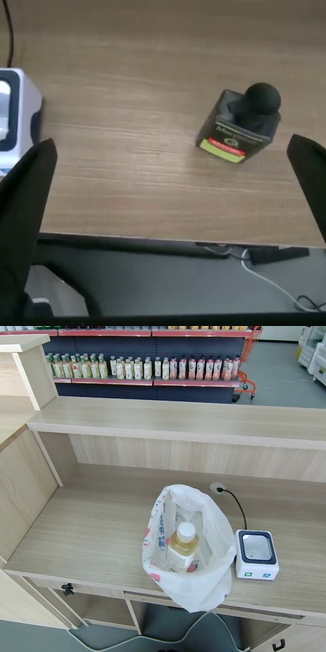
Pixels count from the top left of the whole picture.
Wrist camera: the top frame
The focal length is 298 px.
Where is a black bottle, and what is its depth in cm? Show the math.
Location: (237, 131)
Edge pixels: (215, 106), (273, 135)
Size in pixels = sqrt((273 - 215)^2 + (135 - 106)^2) = 65 px
Actual size: about 6.2 cm
Depth = focal length * actual size / size in pixels = 298 * 6.2 / 65 = 28.4 cm
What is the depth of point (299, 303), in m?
1.003
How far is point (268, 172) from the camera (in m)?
0.382
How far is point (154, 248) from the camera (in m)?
1.038
